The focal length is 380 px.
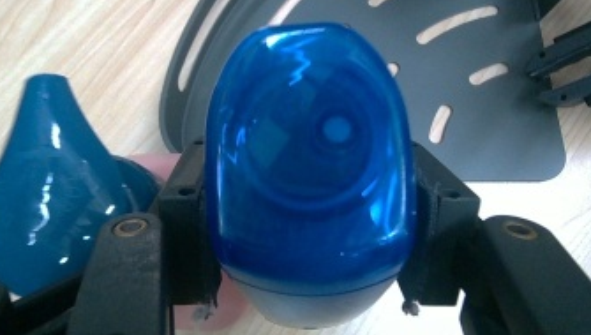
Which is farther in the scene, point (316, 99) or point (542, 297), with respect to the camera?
point (316, 99)

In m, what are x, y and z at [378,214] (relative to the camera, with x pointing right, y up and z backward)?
(0.016, -0.009, -0.077)

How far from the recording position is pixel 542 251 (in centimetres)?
6.8

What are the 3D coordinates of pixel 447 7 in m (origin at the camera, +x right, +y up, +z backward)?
(0.097, 0.103, -0.250)

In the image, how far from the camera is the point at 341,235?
0.075 meters

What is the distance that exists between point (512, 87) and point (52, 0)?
1.026ft

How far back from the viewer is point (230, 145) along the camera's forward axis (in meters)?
0.078

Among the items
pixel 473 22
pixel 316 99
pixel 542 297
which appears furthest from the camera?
pixel 473 22

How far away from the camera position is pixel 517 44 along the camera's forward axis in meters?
0.244

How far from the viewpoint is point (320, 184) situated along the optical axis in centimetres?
7.7

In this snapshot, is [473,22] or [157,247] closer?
[157,247]

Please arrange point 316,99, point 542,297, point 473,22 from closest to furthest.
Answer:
point 542,297 < point 316,99 < point 473,22

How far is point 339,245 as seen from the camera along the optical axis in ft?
0.246

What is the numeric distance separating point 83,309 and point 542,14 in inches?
11.18

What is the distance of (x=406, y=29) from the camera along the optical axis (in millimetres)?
246

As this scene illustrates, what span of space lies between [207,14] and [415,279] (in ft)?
0.625

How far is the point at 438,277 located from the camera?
8.4cm

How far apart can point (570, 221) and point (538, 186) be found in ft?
0.077

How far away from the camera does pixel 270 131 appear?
7.8cm

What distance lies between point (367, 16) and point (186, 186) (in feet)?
0.685

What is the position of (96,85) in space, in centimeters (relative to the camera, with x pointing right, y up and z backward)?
(-13.1, 5.4, -23.9)

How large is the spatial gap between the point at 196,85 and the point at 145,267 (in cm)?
19.1
